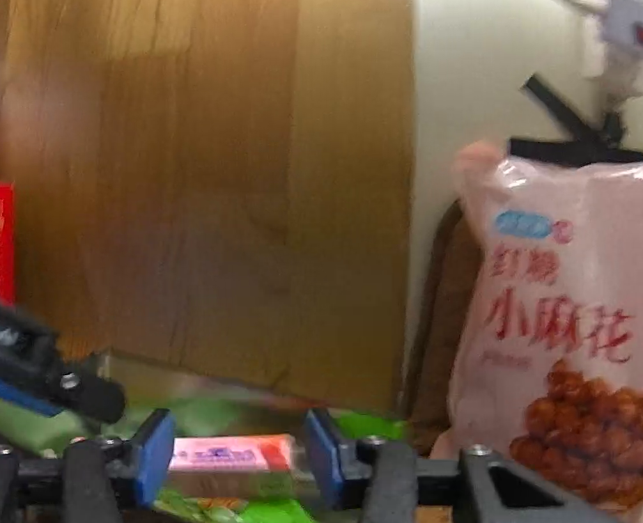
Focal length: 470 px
point (560, 137) rearward offset from point (115, 360) (mm)	47
farther item, point (532, 358) vs point (110, 506)	point (532, 358)
point (84, 341) or point (281, 220) farther away	point (84, 341)
point (548, 318) camera distance (mm)	259
